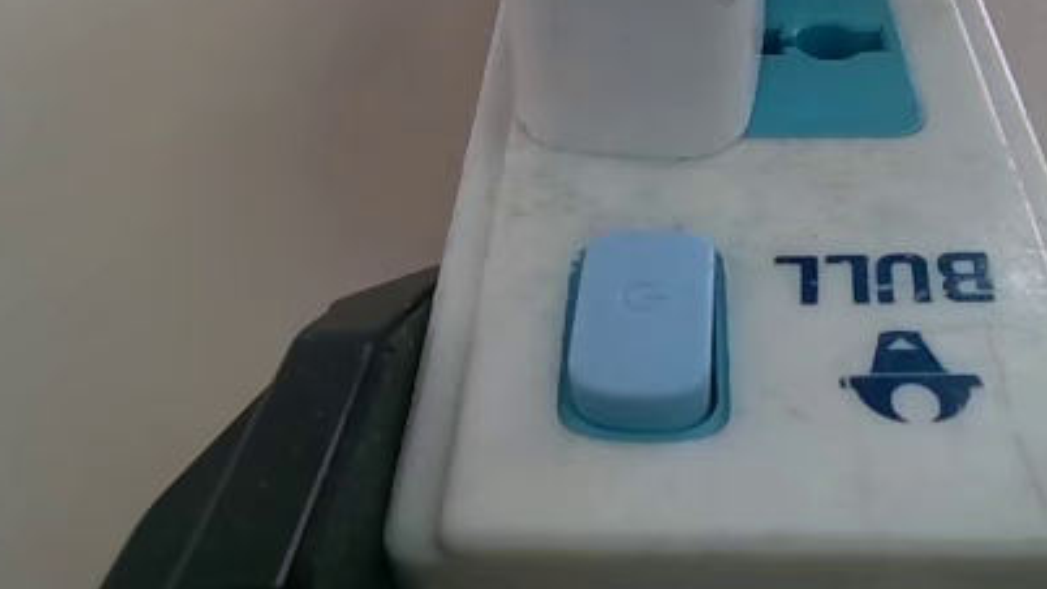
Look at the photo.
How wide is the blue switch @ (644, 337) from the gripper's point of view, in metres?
0.012 m.
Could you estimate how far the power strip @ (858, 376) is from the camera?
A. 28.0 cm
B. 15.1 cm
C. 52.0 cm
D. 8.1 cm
D. 8.1 cm
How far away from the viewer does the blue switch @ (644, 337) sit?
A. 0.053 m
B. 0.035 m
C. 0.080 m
C. 0.080 m
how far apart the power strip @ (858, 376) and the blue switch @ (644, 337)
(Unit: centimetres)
1.7 cm.
